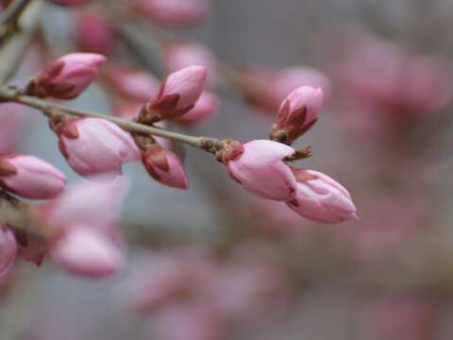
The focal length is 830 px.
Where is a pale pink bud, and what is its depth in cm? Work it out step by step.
Pixel: (87, 205)
Edges: (42, 217), (125, 193)
Span in the image = sqrt((125 - 42)^2 + (217 - 193)^2) = 86 px
Real span ≈ 1.6 cm
Distance = focal length * real span / span in the image = 830 * 1.6 / 86 = 15.4 cm
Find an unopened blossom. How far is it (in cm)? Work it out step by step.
Pixel: (95, 145)
Edges: (58, 137), (140, 157)
Span in the image = sqrt((140 - 58)^2 + (157 - 137)^2) = 84 px
Real span ≈ 1.2 cm
Distance = focal length * real span / span in the image = 830 * 1.2 / 84 = 11.9 cm
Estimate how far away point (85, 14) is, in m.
0.193
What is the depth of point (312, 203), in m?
0.112
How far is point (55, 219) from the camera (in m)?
0.149
